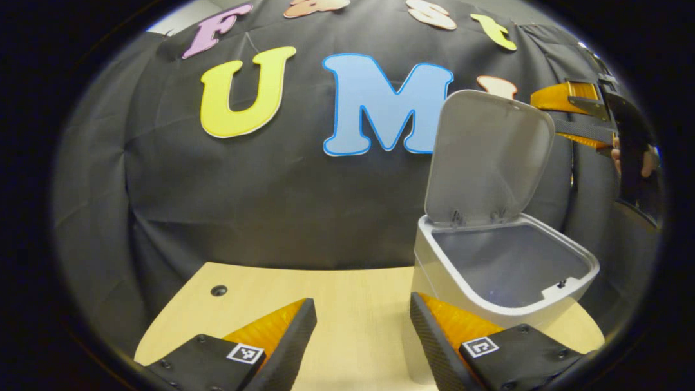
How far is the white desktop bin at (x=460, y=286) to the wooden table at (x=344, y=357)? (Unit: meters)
0.364 m
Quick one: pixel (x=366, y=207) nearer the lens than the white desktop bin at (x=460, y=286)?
No
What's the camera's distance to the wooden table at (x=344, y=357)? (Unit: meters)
0.316 m
